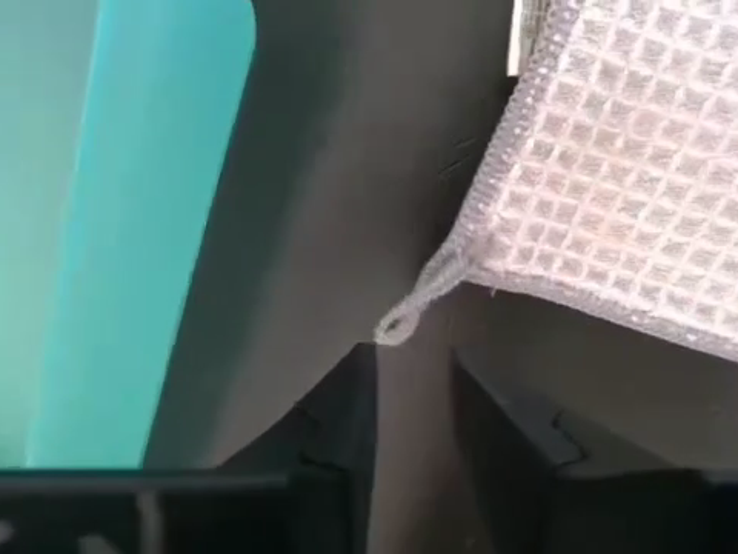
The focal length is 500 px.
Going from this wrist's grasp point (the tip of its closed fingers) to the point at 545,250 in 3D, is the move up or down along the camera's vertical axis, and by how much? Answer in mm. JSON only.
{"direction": "up", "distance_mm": 27}

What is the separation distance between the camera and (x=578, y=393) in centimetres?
15.0

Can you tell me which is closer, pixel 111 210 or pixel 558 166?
pixel 111 210

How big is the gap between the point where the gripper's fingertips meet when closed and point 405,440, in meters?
0.070

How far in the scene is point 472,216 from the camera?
13.8 centimetres

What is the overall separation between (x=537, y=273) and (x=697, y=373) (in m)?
0.055

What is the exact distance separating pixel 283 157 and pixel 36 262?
0.103 meters

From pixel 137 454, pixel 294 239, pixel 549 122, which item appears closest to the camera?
pixel 549 122

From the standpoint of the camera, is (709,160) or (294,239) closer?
(709,160)

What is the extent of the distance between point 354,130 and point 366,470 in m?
0.093

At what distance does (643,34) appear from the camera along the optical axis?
0.382 ft

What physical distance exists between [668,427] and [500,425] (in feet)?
0.336

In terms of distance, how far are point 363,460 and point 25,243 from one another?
16.0cm

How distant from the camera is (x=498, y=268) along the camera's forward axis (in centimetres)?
13.9

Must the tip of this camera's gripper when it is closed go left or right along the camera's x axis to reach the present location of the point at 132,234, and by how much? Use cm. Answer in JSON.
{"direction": "left", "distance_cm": 6.5}

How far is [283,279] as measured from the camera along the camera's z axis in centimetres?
16.0

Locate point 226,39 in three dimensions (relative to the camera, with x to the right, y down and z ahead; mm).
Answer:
(-35, -59, 123)

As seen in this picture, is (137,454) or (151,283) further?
(137,454)

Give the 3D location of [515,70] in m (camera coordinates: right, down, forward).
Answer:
(0.037, -0.052, 0.126)

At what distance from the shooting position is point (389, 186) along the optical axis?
143 mm

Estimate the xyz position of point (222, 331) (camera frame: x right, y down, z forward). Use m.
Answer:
(-0.051, 0.019, 0.172)

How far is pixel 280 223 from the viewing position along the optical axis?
0.154 meters

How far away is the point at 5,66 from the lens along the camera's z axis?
6.11 inches

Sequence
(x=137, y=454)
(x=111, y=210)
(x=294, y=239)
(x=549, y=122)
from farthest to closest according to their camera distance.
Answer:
(x=137, y=454) > (x=294, y=239) > (x=549, y=122) > (x=111, y=210)

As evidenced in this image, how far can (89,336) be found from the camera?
4.61 inches

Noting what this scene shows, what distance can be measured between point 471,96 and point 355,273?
60 mm

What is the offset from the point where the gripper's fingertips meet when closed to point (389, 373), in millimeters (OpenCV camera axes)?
(-3, 11, 53)
